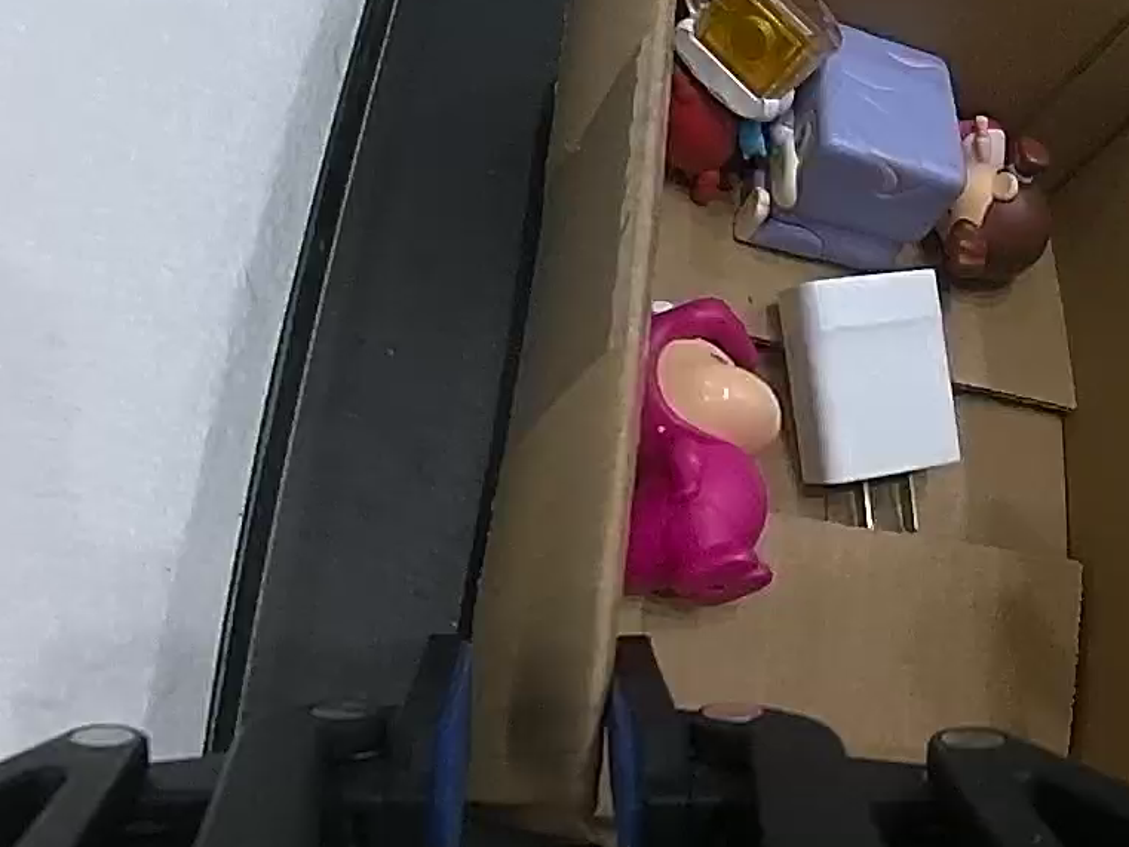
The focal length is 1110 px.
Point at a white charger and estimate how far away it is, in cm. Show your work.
Location: (865, 383)
Edge pixels: (855, 276), (883, 479)
Size in the image = √((883 − 855)² + (479 − 276)²) = 205 px
True size ≈ 4.7 cm
Depth = focal length × true size ÷ size in the image = 1110 × 4.7 ÷ 205 = 25.4 cm
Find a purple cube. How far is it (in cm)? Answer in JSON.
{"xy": [877, 138], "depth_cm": 24.2}
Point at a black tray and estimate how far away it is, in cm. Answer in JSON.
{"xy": [350, 331], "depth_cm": 25.7}
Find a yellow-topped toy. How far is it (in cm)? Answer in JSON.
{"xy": [758, 34], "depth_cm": 24.1}
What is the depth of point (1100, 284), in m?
0.28
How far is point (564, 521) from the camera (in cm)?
15.6
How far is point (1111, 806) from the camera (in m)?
0.08
